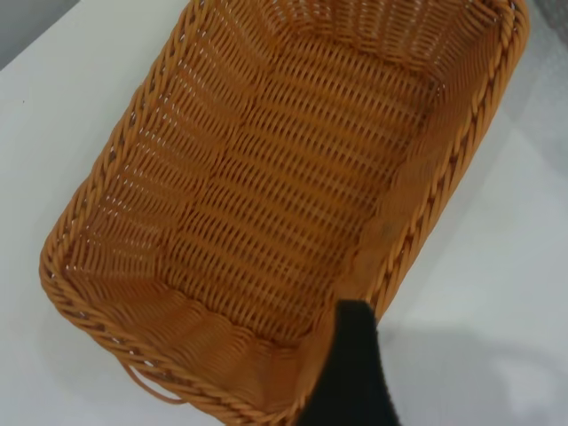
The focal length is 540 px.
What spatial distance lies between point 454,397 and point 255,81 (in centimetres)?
26.9

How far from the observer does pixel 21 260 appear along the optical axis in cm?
44.6

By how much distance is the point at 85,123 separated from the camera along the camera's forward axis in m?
0.46

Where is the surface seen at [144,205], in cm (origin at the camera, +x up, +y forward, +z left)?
(1.0, 38.4, 10.3)

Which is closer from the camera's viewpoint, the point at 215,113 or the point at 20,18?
the point at 215,113

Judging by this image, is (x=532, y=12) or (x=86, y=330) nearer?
(x=86, y=330)

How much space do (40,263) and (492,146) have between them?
1.034 feet

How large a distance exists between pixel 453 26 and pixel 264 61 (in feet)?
0.46

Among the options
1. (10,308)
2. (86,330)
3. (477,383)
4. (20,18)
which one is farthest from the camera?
(20,18)

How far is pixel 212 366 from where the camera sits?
0.32m

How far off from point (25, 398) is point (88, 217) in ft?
0.57

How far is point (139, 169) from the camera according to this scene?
36.9 centimetres

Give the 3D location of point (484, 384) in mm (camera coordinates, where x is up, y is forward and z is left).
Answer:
(-110, 365, -129)

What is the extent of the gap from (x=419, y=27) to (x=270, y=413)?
0.27 meters

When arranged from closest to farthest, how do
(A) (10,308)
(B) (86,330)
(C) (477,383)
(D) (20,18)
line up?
1. (B) (86,330)
2. (C) (477,383)
3. (A) (10,308)
4. (D) (20,18)

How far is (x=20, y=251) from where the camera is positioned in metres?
0.45

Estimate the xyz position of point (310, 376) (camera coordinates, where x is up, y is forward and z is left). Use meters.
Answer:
(-0.087, 0.300, -0.011)

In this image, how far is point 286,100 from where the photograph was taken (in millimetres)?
419

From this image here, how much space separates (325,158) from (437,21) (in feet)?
0.39

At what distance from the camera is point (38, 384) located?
41.9 cm

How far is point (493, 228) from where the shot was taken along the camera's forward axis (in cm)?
38.5

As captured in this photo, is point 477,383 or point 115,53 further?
point 115,53

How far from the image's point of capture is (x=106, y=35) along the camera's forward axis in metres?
0.48
